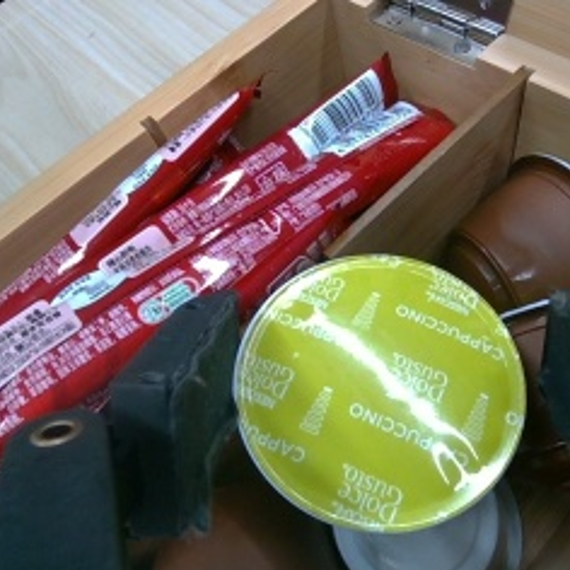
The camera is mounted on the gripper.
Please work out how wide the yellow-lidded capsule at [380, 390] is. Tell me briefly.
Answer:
Looks like 4.8cm.
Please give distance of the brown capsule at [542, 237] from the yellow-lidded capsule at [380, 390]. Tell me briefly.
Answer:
Around 6.0cm, point to point.
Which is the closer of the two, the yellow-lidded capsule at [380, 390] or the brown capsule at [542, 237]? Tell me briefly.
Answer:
The yellow-lidded capsule is closer to the camera.
